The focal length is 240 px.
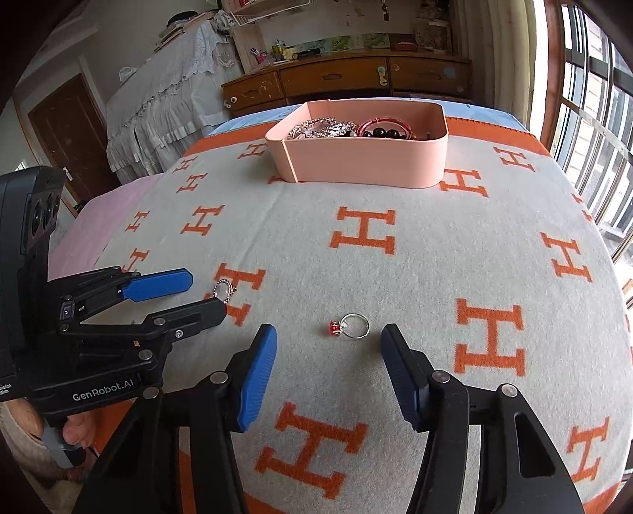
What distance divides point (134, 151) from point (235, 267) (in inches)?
75.87

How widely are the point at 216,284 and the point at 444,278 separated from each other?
0.160m

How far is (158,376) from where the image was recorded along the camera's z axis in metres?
0.082

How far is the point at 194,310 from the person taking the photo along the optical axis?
0.128 meters

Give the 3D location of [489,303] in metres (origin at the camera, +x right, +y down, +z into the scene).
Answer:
(0.100, 0.020, 0.122)

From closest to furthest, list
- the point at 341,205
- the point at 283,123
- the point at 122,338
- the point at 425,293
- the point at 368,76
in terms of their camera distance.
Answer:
the point at 122,338 < the point at 425,293 < the point at 341,205 < the point at 283,123 < the point at 368,76

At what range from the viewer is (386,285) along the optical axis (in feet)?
0.477

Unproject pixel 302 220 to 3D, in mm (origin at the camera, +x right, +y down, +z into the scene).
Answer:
(-19, -41, 195)

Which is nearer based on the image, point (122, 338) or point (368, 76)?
point (122, 338)

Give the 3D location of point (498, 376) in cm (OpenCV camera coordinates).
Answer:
(9.3, 5.7, 9.7)

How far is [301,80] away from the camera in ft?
2.781

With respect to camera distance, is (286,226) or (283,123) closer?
(286,226)

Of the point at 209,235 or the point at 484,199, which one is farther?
the point at 209,235

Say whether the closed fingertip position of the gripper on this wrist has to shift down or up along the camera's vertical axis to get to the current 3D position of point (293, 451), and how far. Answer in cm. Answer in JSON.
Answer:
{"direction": "down", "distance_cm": 5.7}

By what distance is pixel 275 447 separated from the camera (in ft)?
0.332

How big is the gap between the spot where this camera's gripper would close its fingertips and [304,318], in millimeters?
22

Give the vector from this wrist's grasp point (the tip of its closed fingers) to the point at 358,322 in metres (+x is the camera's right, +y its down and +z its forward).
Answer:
(0.018, -0.007, 0.006)

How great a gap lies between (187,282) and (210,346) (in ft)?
0.202

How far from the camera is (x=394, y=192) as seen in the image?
0.195 metres

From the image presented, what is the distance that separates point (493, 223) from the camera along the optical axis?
0.510 ft

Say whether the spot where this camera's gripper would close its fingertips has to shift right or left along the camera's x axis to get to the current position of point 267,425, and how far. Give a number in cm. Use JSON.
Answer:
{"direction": "left", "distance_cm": 3.3}

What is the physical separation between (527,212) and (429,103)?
167 millimetres

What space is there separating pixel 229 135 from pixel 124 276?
38.6 centimetres

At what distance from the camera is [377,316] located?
135 mm

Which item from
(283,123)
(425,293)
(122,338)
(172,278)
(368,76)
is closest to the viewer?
(122,338)

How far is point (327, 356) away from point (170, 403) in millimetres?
86

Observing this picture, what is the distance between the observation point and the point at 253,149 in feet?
1.044
